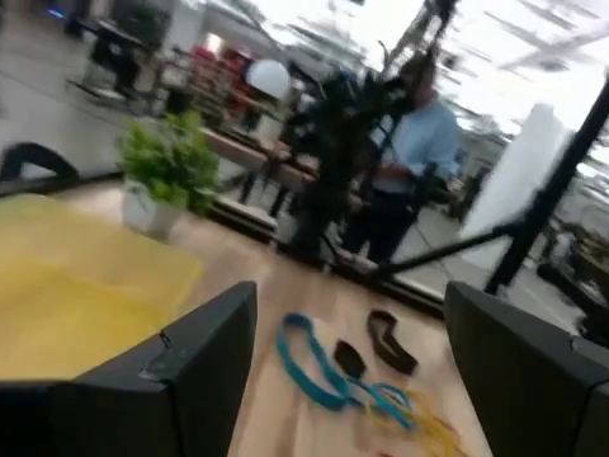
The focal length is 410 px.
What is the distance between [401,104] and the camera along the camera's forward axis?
63.5 cm

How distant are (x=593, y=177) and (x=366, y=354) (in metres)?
4.675

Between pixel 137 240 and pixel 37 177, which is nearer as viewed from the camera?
pixel 137 240

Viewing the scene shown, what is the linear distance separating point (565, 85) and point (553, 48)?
40.1cm

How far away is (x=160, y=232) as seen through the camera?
24.25 inches

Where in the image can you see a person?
(409,152)

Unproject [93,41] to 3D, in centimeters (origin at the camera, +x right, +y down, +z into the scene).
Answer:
(-231.8, -205.7, 459.7)

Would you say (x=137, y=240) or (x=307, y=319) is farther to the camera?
(x=307, y=319)

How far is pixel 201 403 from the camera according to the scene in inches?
2.68

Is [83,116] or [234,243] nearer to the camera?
[234,243]

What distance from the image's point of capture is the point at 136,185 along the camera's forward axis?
1.840 ft

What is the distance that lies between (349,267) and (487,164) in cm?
436.5

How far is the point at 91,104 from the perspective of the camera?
4.813 meters

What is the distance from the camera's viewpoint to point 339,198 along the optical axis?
736 mm

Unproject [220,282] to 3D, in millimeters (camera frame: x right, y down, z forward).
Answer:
(-112, 72, 555)

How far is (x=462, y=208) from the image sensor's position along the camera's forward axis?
4711 millimetres

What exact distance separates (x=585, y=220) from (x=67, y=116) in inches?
222.57

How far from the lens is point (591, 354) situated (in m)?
0.065
